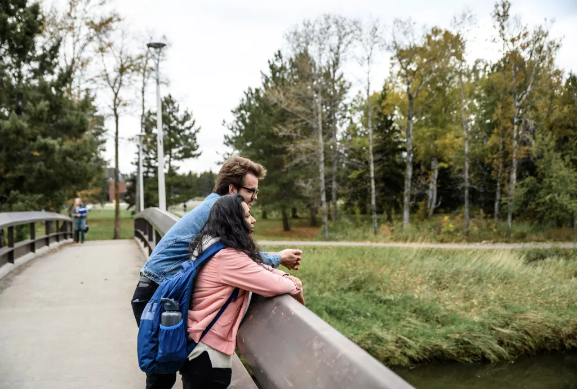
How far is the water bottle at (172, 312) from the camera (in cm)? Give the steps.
Opposite edges: (171, 298), (171, 326)
Physical size ≈ 12.1 cm
Size in pixels = 326 - 298 = 28 px
Focal length ≈ 520 px
Distance from the camera = focal length · physical size / size in pixels = 520 · 12.1 / 28 = 224.7 cm
